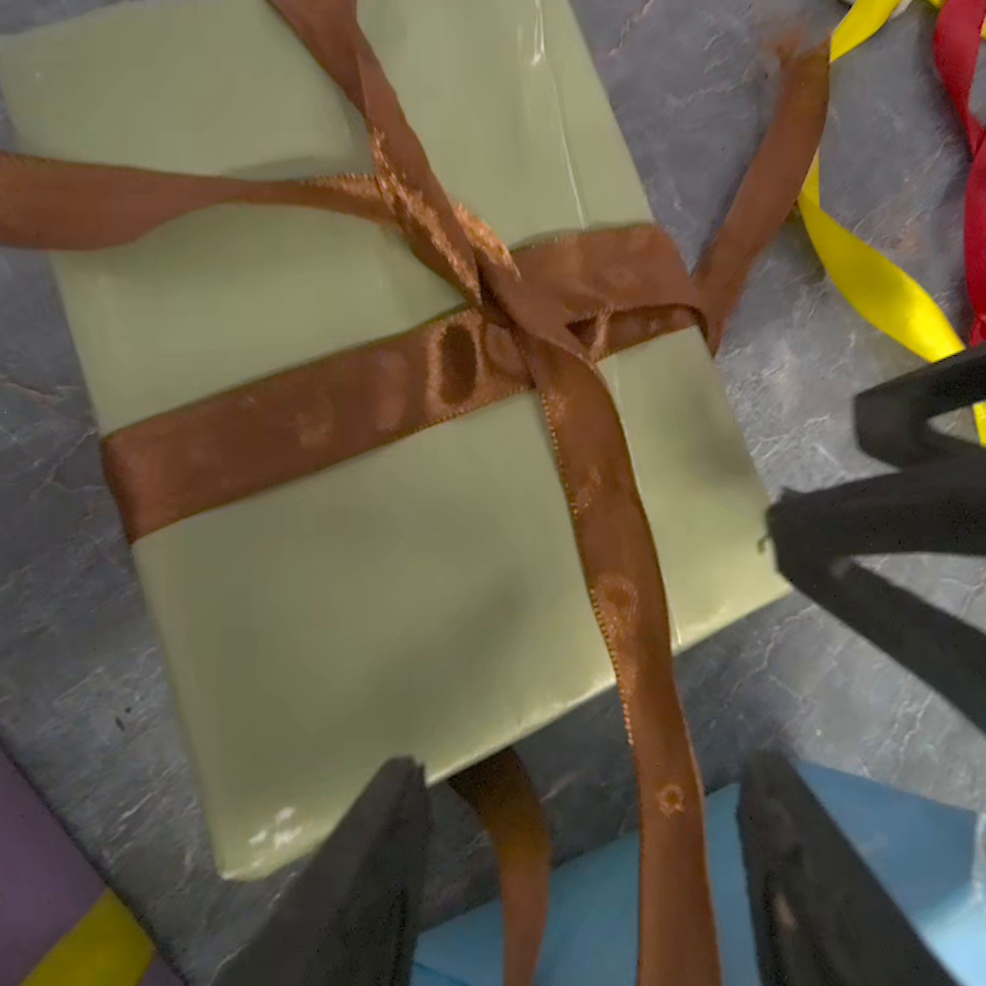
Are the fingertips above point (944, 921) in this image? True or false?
true
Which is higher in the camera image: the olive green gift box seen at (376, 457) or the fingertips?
the olive green gift box seen at (376, 457)
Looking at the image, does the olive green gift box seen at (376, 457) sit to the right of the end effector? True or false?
false
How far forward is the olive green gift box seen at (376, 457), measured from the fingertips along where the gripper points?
5.7 centimetres
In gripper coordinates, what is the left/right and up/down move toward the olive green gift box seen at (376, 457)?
left: 4.0 centimetres and up: 2.1 centimetres
